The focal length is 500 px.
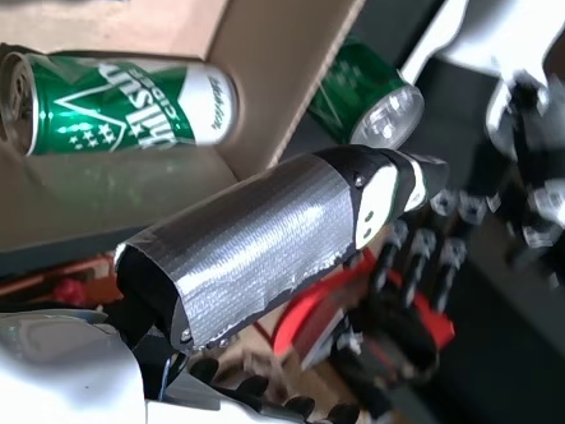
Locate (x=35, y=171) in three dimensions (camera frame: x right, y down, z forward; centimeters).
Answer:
(-12.8, -2.1, 25.3)

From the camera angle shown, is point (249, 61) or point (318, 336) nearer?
point (249, 61)

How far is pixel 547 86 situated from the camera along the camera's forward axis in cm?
32.3

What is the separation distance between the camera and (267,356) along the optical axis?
7.311ft

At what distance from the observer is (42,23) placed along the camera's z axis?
0.24 meters

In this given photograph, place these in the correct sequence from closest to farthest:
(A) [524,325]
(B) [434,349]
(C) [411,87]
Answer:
(C) [411,87], (B) [434,349], (A) [524,325]

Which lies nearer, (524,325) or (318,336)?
(318,336)

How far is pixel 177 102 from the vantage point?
0.28m

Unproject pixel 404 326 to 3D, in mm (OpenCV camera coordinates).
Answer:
(401, 376, 1647)

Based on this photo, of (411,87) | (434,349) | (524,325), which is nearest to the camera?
(411,87)

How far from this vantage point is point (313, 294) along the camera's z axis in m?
1.69

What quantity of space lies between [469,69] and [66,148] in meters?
0.25

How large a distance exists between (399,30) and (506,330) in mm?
2691

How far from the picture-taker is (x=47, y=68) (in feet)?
0.77

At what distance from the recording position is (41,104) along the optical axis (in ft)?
0.75

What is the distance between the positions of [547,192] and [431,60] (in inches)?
4.44

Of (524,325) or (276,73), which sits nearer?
(276,73)

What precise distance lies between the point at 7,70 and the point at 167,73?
0.266 feet

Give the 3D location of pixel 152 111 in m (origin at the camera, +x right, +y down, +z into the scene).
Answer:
(-0.070, -0.053, 0.268)

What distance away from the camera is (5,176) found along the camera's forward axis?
243 millimetres

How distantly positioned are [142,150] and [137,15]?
74 mm

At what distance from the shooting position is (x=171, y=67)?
0.942 ft

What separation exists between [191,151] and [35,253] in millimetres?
153
